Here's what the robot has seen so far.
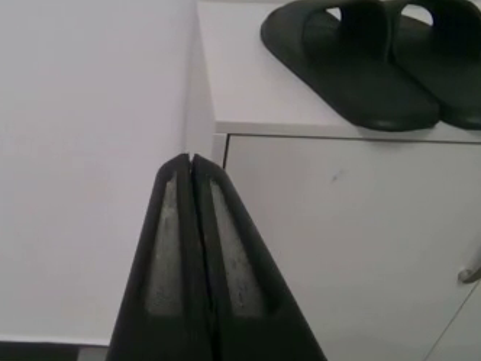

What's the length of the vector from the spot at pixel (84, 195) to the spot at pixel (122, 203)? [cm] 4.9 cm.
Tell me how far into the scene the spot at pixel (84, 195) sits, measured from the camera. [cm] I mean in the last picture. 57.3 cm.
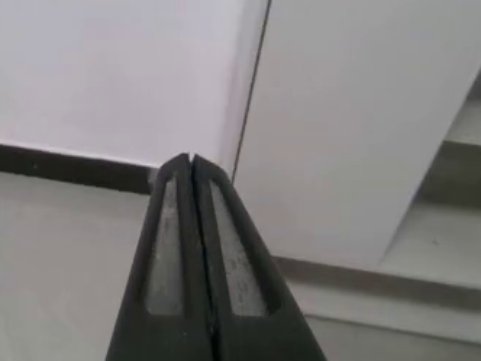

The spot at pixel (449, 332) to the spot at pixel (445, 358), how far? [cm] 4.1 cm.
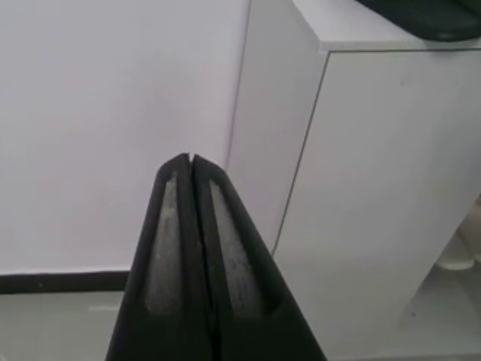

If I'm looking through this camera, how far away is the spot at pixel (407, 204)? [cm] 53.5 cm.
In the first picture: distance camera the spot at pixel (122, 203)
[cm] 58.8 cm.
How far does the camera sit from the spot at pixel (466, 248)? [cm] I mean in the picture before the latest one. 69.7 cm.
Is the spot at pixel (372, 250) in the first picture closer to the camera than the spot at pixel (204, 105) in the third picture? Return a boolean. True
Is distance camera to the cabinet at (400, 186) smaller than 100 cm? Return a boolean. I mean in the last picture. True
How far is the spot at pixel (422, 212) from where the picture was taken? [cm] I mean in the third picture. 54.8 cm.
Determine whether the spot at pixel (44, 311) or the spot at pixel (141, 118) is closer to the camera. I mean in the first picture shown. The spot at pixel (141, 118).
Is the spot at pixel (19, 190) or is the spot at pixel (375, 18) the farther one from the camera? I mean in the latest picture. The spot at pixel (19, 190).
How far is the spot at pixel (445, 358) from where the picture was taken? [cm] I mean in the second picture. 72.6 cm.
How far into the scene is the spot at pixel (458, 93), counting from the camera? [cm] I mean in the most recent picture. 44.5 cm.
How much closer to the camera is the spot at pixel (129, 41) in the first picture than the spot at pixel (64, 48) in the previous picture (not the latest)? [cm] 21.7 cm.
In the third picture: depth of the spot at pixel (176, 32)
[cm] 58.8 cm.
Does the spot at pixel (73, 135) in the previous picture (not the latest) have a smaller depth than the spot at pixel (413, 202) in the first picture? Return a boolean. False
